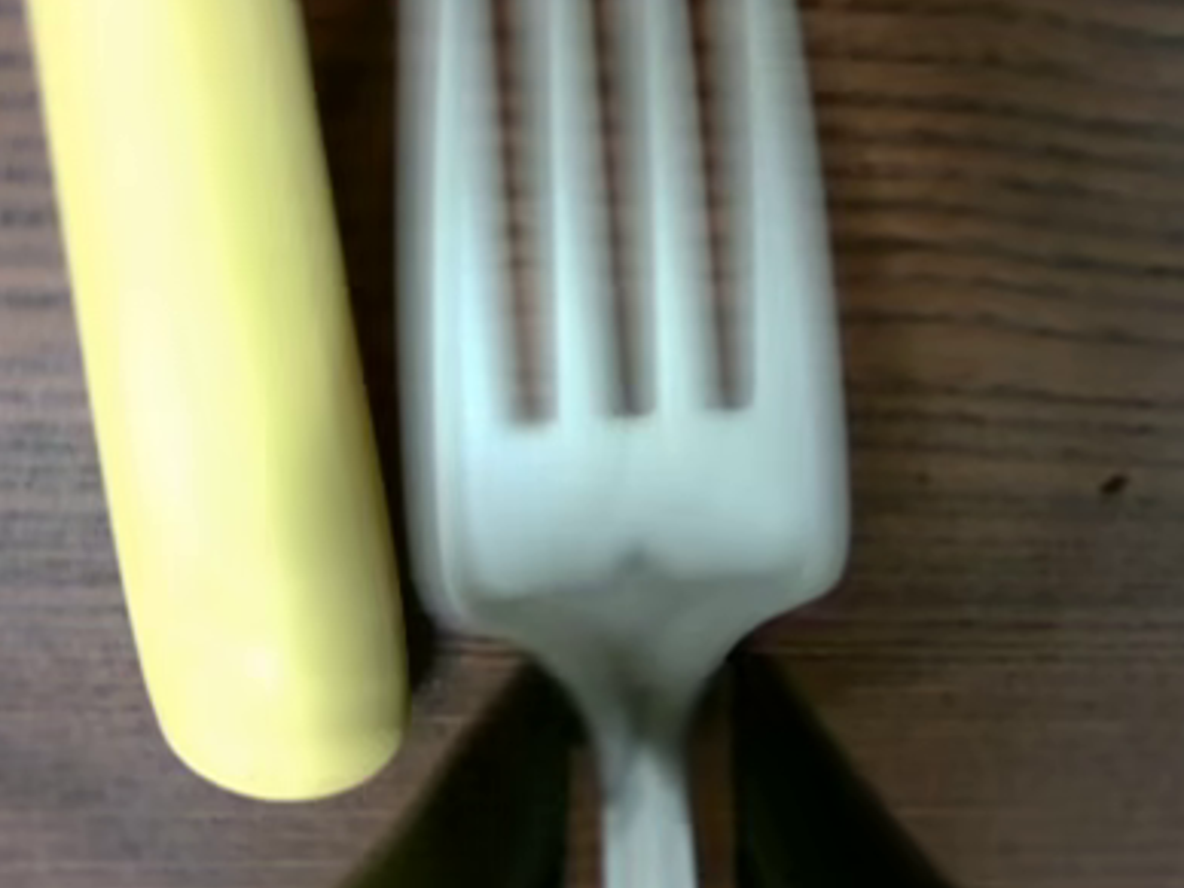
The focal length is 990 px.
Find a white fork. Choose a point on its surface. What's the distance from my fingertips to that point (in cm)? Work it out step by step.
Where the fingertips would meet: at (648, 702), depth ≈ 9.5 cm
White fork: at (627, 529), depth ≈ 7.7 cm
Forward = object depth - fingertip depth = 7.7 - 9.5 = -1.8 cm
Right of the fingertips ≈ -0.1 cm
Down from the fingertips ≈ -2.0 cm
Distance = √(forward² + right² + down²) = √((-1.8)² + (-0.1)² + (-2.0)²) = 2.7 cm
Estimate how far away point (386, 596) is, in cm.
8.1
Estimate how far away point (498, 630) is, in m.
0.080
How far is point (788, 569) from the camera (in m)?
0.080
